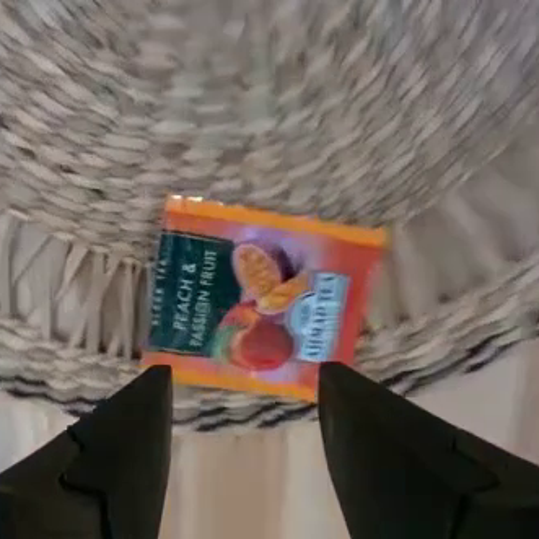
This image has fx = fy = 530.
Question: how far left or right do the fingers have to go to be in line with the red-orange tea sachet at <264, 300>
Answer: 0.013 m to the right

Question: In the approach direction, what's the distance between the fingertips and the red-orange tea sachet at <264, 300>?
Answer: 0.082 m

